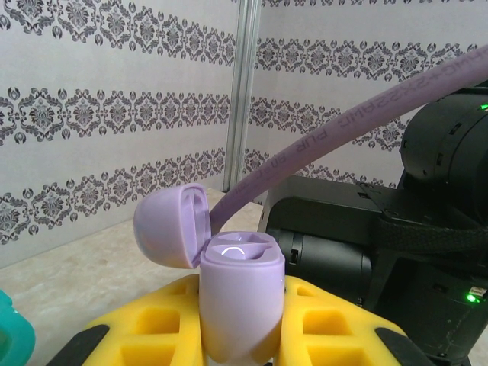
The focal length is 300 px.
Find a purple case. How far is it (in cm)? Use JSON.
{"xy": [242, 290], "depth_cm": 6.7}
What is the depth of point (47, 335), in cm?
31.4
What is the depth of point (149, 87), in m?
0.536
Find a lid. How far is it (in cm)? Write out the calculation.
Pixel: (171, 225)
Edges: (168, 187), (176, 268)
Size in the image = √((176 - 168)² + (268 - 187)²) = 81 px
True size ≈ 2.2 cm
Depth = focal length × true size / size in the image = 300 × 2.2 / 81 = 8.1 cm
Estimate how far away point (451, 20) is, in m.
0.510
